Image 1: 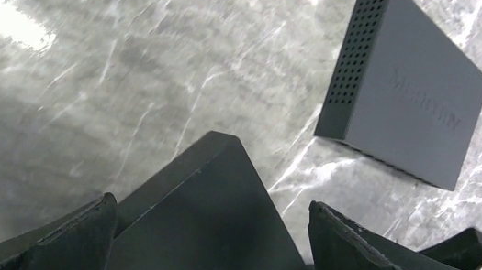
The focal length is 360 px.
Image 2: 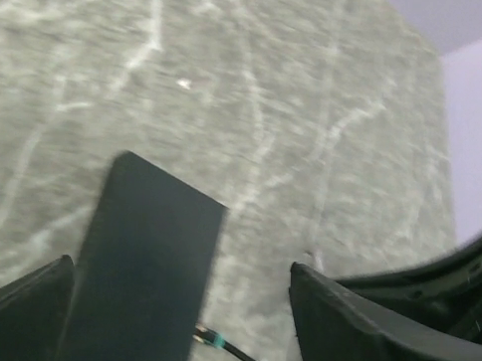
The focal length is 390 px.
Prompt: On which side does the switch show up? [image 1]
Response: Right.

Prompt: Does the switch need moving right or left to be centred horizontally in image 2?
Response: Right.

